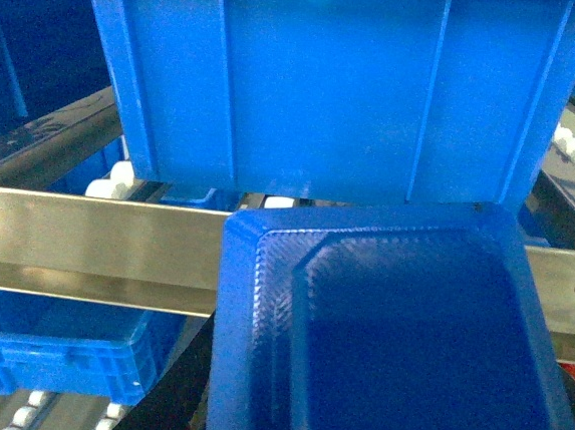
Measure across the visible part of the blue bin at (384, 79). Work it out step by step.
Actual span ≈ 29.6 cm
Endpoints: (108, 65), (571, 89)
Apparent span = sqrt((571 - 108)^2 + (89 - 65)^2) = 464 px
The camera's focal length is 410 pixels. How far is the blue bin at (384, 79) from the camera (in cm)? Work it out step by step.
Distance = focal length * actual span / apparent span = 410 * 29.6 / 464 = 26.2 cm
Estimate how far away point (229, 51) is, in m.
0.254
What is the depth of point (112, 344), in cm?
65.2
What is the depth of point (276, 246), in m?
0.075
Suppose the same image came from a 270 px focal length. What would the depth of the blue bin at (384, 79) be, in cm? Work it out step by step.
Distance = focal length * actual span / apparent span = 270 * 29.6 / 464 = 17.2 cm
